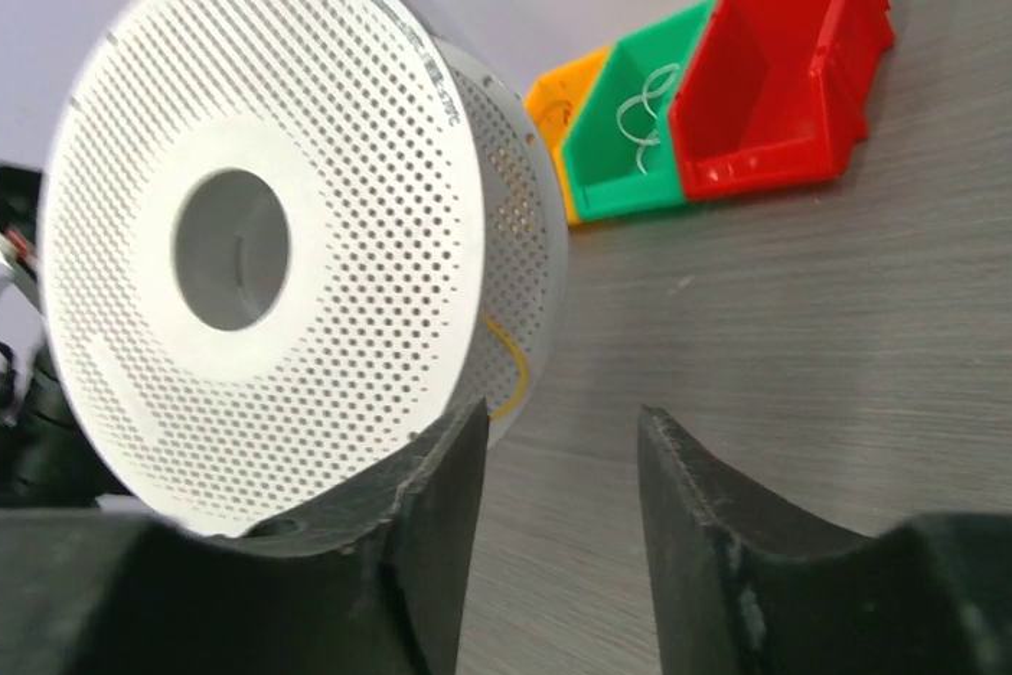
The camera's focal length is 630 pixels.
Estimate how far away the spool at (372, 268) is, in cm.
24.8
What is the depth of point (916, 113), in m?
0.416
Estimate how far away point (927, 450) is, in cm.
30.3
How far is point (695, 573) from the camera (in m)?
0.086
